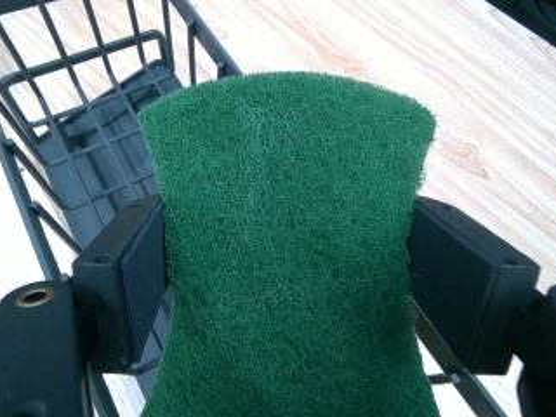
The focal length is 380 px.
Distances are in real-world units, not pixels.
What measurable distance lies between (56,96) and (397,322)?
26.3 centimetres

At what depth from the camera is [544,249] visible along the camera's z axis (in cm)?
25.6

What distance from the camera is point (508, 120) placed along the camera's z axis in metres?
0.303

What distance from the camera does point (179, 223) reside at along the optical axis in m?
0.088

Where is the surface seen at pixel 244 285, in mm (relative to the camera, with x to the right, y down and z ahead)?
(-8, 17, 84)

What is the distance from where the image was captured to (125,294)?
6.8cm

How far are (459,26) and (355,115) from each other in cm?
32.5

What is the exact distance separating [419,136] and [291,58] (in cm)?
22.7

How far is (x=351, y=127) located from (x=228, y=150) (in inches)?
1.16

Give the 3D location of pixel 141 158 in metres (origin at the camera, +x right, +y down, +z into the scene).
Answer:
(-0.077, -0.028, 0.208)

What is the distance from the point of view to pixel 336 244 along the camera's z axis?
0.085m

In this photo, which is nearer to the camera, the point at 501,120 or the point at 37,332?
the point at 37,332

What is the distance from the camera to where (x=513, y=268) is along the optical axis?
0.227 ft

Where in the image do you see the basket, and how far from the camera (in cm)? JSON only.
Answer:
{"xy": [61, 131], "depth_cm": 20.1}

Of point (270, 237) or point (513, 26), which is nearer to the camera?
point (270, 237)

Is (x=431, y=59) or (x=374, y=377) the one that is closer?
(x=374, y=377)

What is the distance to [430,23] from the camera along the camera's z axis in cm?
34.2

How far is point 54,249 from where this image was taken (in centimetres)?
20.3
